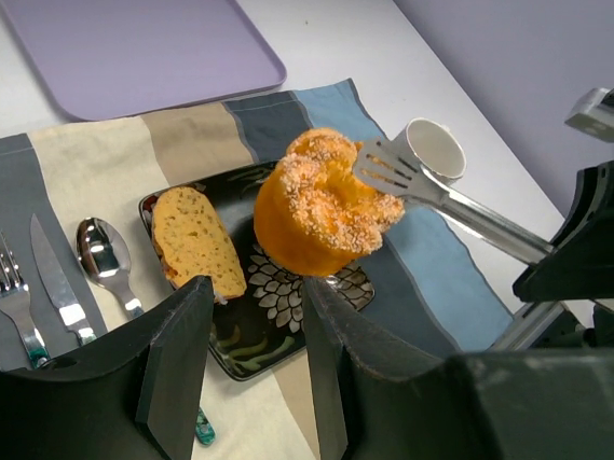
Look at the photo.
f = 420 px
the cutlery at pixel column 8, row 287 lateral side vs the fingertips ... Left
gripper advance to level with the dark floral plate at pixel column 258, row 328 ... 4 inches
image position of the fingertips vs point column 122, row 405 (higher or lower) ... Higher
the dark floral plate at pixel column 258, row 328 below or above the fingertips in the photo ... Below
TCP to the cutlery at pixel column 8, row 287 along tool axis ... 4 inches
